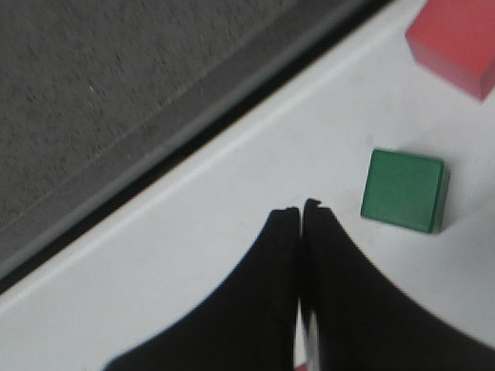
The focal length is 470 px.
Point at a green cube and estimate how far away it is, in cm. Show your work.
Pixel: (405, 190)
Opposite edges: (399, 226), (412, 154)
Size in the image = √((412 − 399)² + (226 − 154)²) = 73 px
Actual size ≈ 4.8 cm
Distance = focal length × actual size / size in the image = 470 × 4.8 / 73 = 30.9 cm
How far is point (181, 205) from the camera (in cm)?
44.0
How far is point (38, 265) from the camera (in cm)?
49.7
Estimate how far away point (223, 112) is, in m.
0.434
